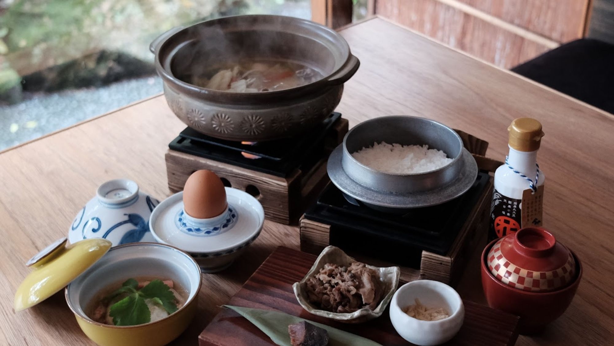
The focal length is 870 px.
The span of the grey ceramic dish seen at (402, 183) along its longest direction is 17.4 cm.
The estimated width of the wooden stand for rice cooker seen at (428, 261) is 18.3 cm.
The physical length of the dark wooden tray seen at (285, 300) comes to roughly 30.6 cm.
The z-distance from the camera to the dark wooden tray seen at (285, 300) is 95.3 cm.
